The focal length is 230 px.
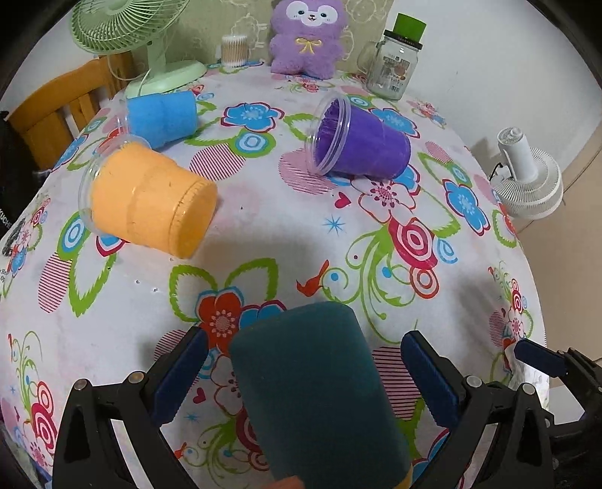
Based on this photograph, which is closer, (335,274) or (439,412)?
(439,412)

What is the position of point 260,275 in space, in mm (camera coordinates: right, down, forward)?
(-28, 8, 152)

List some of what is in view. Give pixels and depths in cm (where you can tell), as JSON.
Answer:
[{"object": "wooden chair", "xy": [56, 109]}, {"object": "green fan", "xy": [127, 34]}, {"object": "purple cup", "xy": [358, 141], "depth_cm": 15.4}, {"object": "dark teal cup", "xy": [316, 391]}, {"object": "cotton-swab tub", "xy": [233, 51]}, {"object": "white fan", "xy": [527, 180]}]

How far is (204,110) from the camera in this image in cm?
23.5

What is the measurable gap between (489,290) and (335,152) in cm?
20.1

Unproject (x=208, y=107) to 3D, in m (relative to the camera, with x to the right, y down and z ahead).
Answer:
(-0.127, -0.208, 0.239)

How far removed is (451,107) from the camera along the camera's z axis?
0.442 meters

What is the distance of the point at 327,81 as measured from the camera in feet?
1.085

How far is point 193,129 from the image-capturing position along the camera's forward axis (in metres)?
0.193

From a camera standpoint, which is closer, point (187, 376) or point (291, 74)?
point (187, 376)

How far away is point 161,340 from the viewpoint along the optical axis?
12.1cm

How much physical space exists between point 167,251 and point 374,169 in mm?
171

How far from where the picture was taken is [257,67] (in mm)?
335

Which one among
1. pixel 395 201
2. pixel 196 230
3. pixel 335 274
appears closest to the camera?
pixel 196 230

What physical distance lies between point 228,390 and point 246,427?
2.6 cm

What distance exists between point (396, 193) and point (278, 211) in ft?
0.393

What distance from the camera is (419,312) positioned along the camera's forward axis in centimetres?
15.7

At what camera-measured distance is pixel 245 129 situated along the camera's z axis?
8.62 inches
